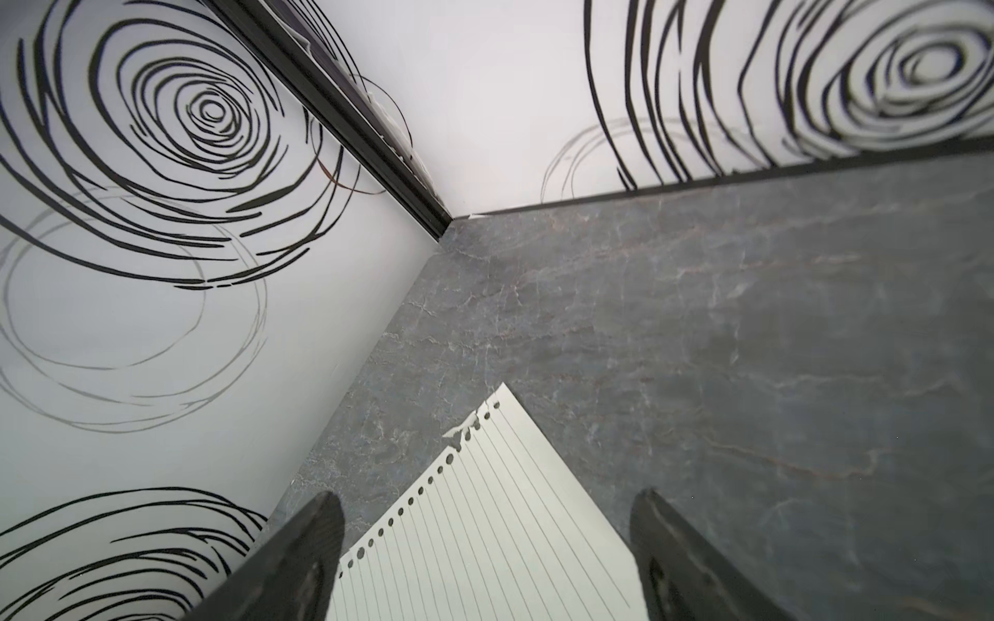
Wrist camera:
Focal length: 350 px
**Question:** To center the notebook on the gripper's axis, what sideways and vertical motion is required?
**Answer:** 4 mm to the right, then 102 mm down

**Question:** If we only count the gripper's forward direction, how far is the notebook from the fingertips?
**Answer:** 54 mm

